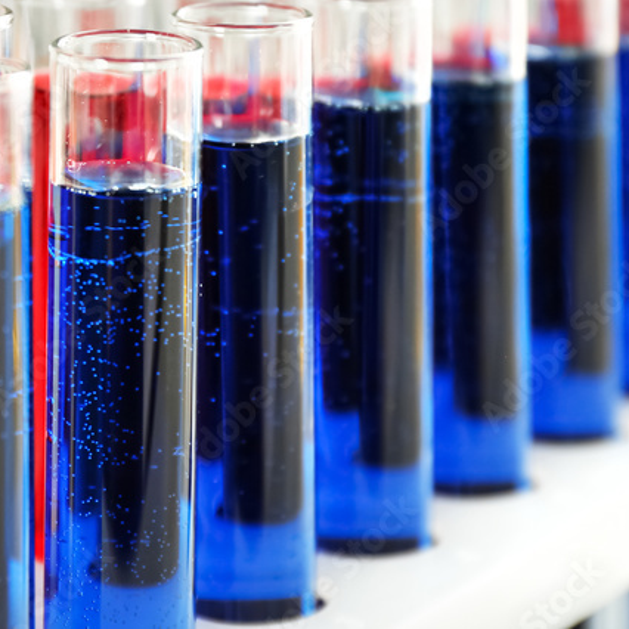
(1) Give me the range from the camera to the test tube at pixel (254, 313). [centimeters] Digits only.
Solution: 28.0
